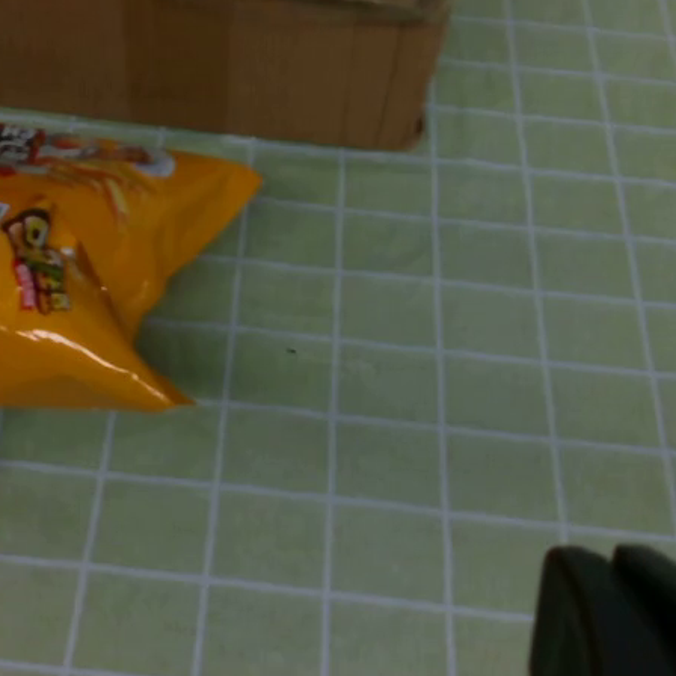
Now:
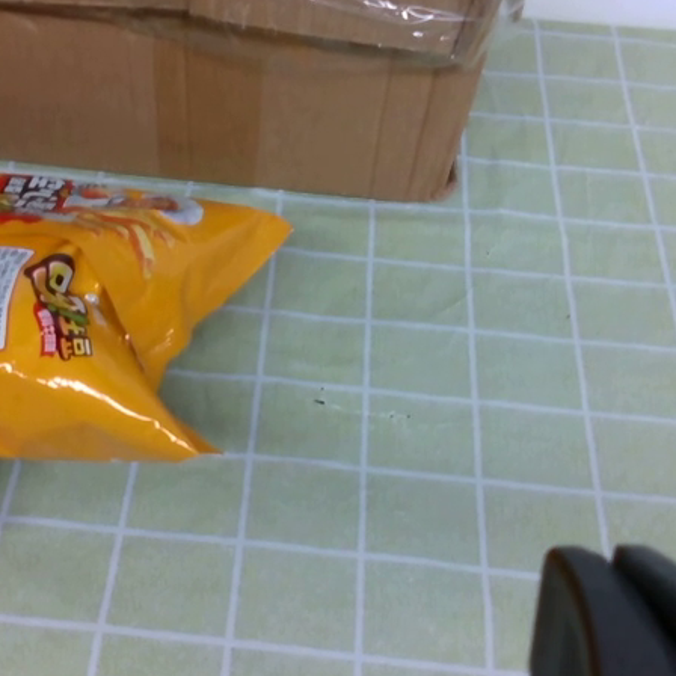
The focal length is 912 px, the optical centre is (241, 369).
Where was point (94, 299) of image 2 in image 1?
[70, 253]
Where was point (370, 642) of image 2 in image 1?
[338, 580]
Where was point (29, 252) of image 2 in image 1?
[5, 207]
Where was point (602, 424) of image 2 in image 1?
[560, 374]
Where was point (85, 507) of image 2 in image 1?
[65, 453]
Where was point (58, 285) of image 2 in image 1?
[34, 240]
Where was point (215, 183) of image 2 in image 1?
[187, 130]
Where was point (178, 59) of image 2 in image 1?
[152, 6]
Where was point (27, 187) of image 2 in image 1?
[0, 137]
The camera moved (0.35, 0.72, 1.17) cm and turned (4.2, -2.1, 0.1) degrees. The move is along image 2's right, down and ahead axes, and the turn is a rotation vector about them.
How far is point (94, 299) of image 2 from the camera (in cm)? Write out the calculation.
In image 1: (70, 253)
Lens distortion: small
With the camera's turn undone = (70, 253) rotated by (-4.2, 2.1, -0.1) degrees = (105, 321)
Shift in y = 321 - 299 = 22 px
Pixels from centre = 321 - 369 = -48 px
Depth = (focal length · move down - pixels from centre · move ahead) / shift = (912 · 0.72 - (-48) · 1.17) / 22 = (656.64 - (-56.16)) / 22 = 712.8 / 22 = 32.4 cm
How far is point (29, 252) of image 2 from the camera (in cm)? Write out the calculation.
In image 1: (5, 207)
Lens distortion: small
With the camera's turn undone = (5, 207) rotated by (-4.2, 2.1, -0.1) degrees = (42, 277)
Shift in y = 277 - 252 = 25 px
Pixels from centre = 277 - 369 = -92 px
Depth = (focal length · move down - pixels from centre · move ahead) / shift = (912 · 0.72 - (-92) · 1.17) / 25 = (656.64 - (-107.64)) / 25 = 764.28 / 25 = 30.6 cm
